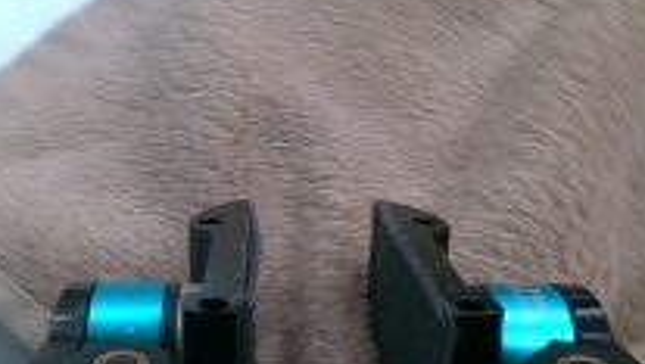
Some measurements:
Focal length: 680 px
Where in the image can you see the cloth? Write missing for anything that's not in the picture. (525,88)
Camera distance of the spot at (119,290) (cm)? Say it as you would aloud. eight centimetres
